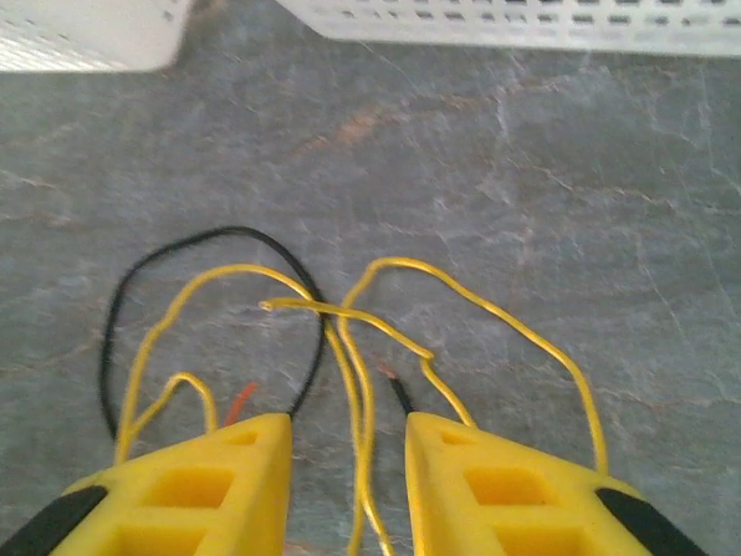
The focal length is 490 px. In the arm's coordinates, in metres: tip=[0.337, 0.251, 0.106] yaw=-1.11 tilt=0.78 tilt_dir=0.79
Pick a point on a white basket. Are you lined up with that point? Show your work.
White basket: pixel (654, 5)
Spot straight below the gripper: (424, 413)
Gap right in the picture ~ 0.080 m
Gap up in the picture ~ 0.116 m
Picture right, in the arm's axes = (cos(yaw), sin(yaw)) = (cos(-1.11), sin(-1.11)) = (0.445, -0.896)
Picture up, in the arm's axes = (-sin(yaw), cos(yaw)) = (0.896, 0.445)
Move = gap right * picture right + gap up * picture up = 0.080 * (0.445, -0.896) + 0.116 * (0.896, 0.445) = (0.140, -0.020) m
Target = tip + move = (0.337, 0.251) + (0.140, -0.020) = (0.477, 0.231) m
Distance to move = sqrt(0.140**2 + (-0.020)**2) = 0.141 m
Lined up (within 0.02 m)? 0.141 >= 0.02, so no
